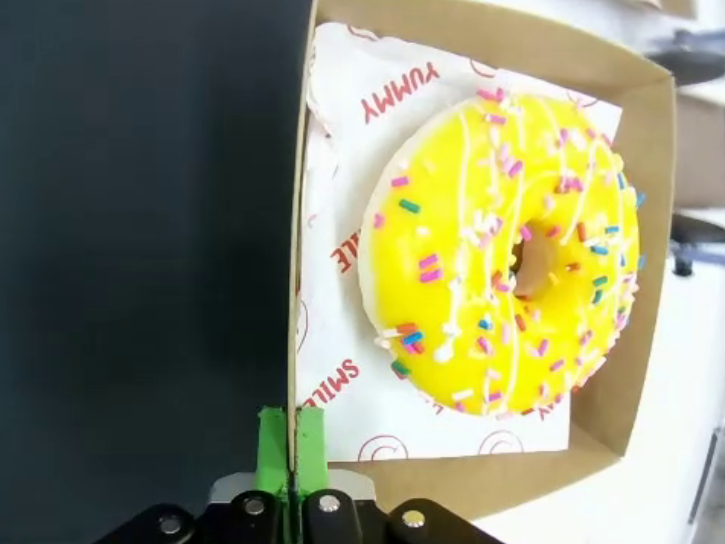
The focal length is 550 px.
**How far back from the lens is the surface at (x=614, y=215), in inches? Number only.**
5.4

**Who is nearer to the camera, the surface at (x=675, y=76) or the surface at (x=354, y=48)?**
surface at (x=354, y=48)

**Judging from the image, how far is the surface at (x=354, y=48) from the surface at (x=177, y=354), in inches? Number only.**
5.6

**Estimate how far from the lens the surface at (x=194, y=468) is. Give it in inches. Number only.**
8.7

